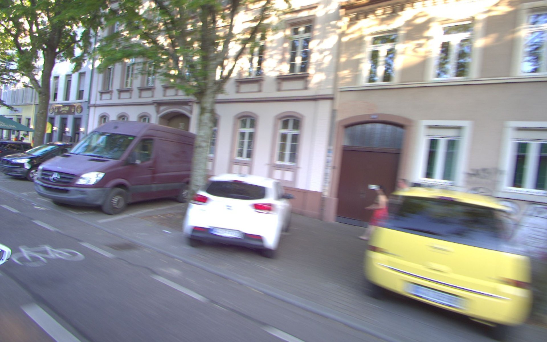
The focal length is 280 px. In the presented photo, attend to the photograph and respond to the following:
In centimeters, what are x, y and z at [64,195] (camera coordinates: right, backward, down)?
(-495, -662, 38)

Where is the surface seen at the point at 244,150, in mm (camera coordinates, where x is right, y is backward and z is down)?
(-1355, -12797, -1243)

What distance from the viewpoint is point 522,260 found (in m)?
3.01

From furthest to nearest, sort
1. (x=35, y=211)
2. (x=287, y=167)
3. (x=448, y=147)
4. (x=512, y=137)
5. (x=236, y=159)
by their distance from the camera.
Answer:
1. (x=236, y=159)
2. (x=287, y=167)
3. (x=448, y=147)
4. (x=512, y=137)
5. (x=35, y=211)

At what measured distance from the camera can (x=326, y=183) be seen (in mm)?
10429

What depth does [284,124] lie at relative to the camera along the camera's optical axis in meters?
12.4

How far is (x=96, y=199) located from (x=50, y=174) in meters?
1.21

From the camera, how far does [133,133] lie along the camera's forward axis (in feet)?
26.3

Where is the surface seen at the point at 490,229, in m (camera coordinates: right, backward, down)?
(2.39, -3.12, 0.54)

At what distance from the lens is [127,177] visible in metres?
7.59

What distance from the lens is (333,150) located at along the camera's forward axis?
10.4 m

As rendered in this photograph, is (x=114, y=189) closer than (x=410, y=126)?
Yes

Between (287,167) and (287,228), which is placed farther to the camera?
(287,167)

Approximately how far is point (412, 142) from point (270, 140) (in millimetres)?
5441

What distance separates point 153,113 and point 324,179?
431 inches

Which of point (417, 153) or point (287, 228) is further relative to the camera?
point (417, 153)

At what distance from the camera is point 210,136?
24.5 ft

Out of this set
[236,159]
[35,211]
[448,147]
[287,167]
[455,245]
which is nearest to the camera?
[455,245]

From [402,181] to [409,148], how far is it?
4.91 ft

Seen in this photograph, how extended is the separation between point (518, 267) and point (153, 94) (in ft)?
56.1

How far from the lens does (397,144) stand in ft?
31.2

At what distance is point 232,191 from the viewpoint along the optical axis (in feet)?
16.8

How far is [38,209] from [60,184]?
1.09 metres
